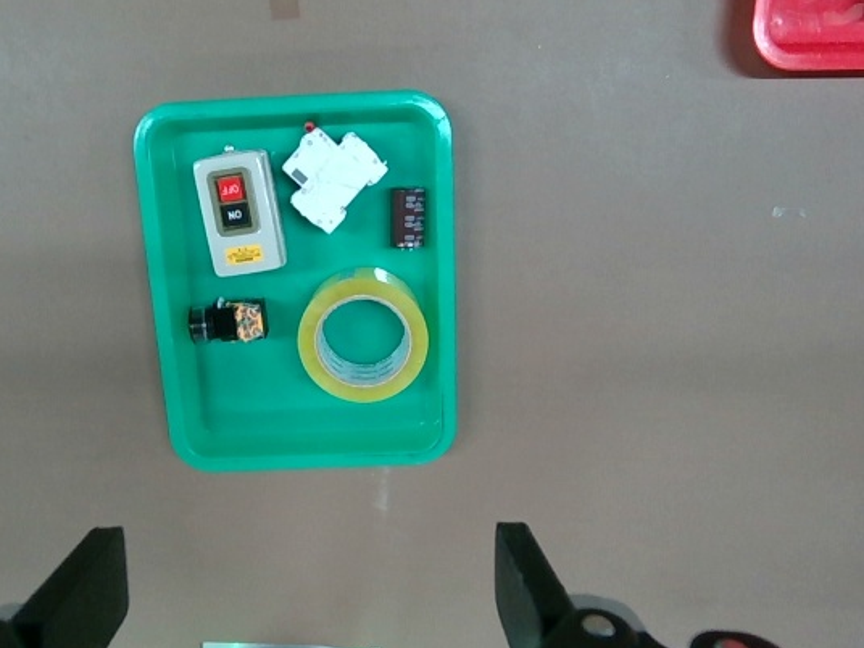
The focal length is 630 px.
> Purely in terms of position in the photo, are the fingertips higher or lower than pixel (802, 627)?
Higher.
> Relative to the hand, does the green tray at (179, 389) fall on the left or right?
Left.
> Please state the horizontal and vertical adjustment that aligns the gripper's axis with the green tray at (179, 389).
Left by 5.8 inches, down by 2.1 inches.
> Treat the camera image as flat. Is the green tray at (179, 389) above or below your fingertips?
Above.
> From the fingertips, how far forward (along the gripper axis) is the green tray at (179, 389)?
15.7 inches.
